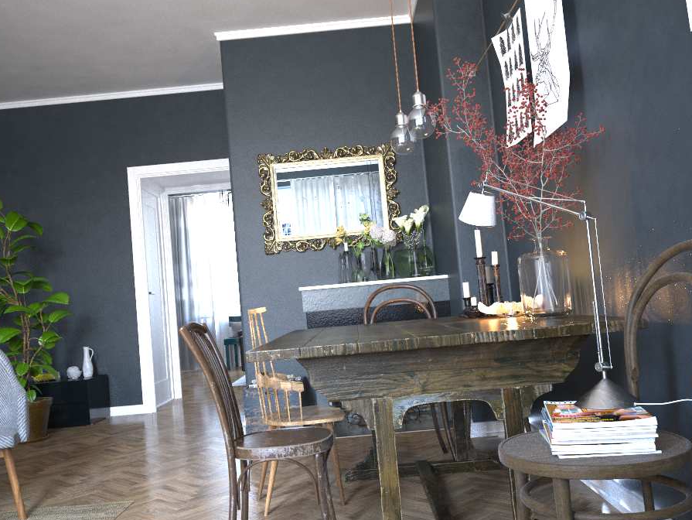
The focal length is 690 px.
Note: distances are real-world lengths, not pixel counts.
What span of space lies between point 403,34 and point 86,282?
3.62 metres

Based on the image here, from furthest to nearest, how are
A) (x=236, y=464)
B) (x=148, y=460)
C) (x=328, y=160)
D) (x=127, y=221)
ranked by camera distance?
1. (x=127, y=221)
2. (x=328, y=160)
3. (x=148, y=460)
4. (x=236, y=464)

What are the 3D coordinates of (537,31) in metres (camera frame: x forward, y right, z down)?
(2.80, 0.78, -0.93)

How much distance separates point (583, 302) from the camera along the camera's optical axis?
2.82 metres

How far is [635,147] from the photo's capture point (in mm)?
2197

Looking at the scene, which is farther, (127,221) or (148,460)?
(127,221)

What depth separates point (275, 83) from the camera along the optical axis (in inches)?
208

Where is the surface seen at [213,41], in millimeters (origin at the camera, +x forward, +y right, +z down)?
(5445, -1057, -1736)

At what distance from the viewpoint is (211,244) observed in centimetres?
1094

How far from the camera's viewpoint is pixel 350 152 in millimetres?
5214

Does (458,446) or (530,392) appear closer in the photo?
(530,392)

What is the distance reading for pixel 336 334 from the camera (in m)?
2.54

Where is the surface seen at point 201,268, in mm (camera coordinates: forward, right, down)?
(10899, -2304, 142)

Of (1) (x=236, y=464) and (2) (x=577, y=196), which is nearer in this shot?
(2) (x=577, y=196)

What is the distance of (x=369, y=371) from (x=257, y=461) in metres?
0.48

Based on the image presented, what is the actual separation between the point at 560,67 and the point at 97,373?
5.16 m

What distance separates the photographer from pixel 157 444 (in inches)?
182

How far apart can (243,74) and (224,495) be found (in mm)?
3312

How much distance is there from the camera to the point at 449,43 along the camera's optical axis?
417 cm

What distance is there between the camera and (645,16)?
2045 mm

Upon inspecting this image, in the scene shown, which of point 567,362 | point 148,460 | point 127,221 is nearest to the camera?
point 567,362

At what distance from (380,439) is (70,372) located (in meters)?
4.68

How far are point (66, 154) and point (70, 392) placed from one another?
2.24 m
